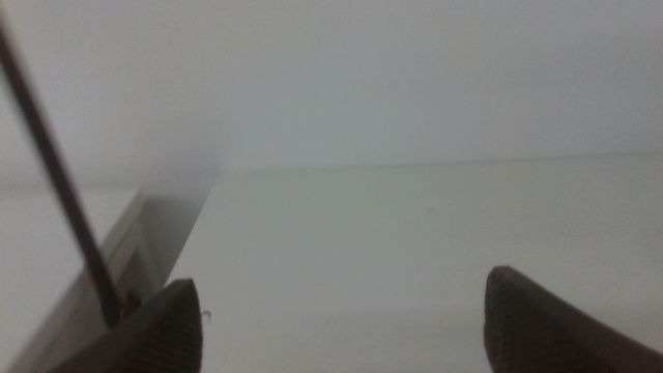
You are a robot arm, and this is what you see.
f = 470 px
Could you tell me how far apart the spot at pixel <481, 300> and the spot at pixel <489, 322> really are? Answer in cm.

Straight line: 34 centimetres.

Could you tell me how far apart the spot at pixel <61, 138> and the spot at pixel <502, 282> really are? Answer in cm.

Straight line: 71 centimetres.

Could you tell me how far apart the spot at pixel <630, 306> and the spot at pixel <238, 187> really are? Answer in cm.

Straight line: 48 centimetres.

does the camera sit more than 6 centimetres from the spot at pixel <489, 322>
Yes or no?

yes

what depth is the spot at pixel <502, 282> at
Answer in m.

0.11 metres.

